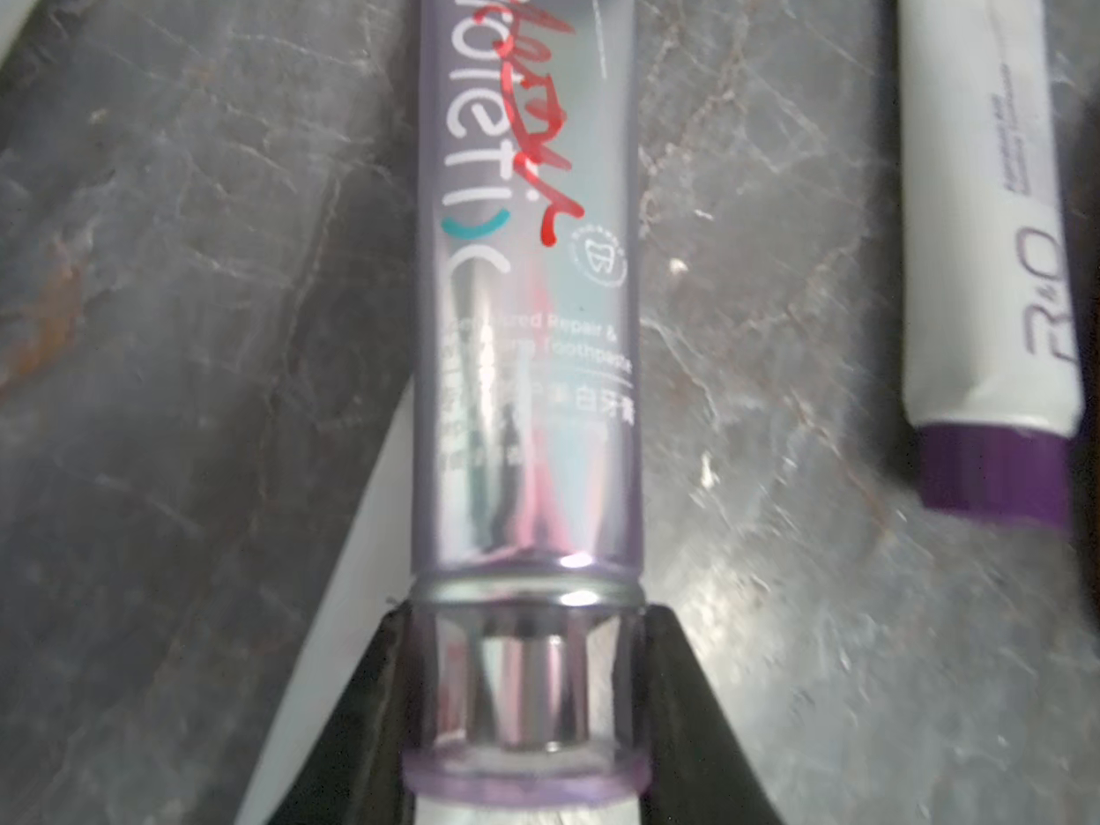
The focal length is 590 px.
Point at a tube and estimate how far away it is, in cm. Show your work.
Position in the image: (527, 442)
Edge pixels: (416, 370), (636, 375)
Apparent size = sqrt((636 - 416)^2 + (375 - 370)^2) = 220 px
Actual size ≈ 3.6 cm
Depth = focal length * actual size / apparent size = 590 * 3.6 / 220 = 9.7 cm
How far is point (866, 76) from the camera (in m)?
0.162
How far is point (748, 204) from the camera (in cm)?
15.0
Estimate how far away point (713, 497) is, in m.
0.140
